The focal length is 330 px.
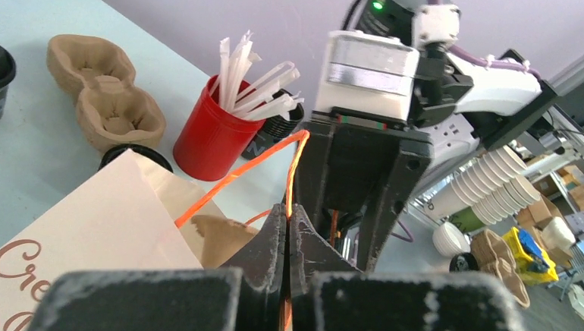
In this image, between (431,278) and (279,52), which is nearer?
(431,278)

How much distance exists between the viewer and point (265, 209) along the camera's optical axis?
0.603m

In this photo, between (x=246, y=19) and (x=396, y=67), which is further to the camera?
(x=246, y=19)

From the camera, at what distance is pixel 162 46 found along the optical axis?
73.6 centimetres

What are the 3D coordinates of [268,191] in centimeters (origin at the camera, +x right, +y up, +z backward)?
(-4.7, -5.2, -64.0)

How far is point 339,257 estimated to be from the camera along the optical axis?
0.082 m

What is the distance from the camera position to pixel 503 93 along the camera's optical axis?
1.365 ft

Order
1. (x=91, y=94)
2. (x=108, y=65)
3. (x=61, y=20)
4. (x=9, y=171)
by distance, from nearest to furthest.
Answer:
(x=9, y=171) → (x=91, y=94) → (x=108, y=65) → (x=61, y=20)

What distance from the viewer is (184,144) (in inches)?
21.08

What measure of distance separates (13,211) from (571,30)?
951mm

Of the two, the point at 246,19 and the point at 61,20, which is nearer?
the point at 61,20

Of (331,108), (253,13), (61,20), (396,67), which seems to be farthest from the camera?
(253,13)

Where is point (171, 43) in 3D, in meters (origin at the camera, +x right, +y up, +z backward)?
(-0.298, 0.300, -0.805)

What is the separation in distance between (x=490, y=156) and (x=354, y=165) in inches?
30.06

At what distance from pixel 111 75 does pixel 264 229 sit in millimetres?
537

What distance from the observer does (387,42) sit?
0.515 ft

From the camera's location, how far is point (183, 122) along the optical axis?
626 millimetres

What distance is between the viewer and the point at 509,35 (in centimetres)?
64.9

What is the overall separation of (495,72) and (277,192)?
16.26 inches

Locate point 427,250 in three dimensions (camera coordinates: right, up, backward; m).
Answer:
(0.344, -0.216, -0.822)

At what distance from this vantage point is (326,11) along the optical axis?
27.27 inches

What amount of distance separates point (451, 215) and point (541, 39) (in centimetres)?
50.1

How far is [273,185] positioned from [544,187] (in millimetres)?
4730
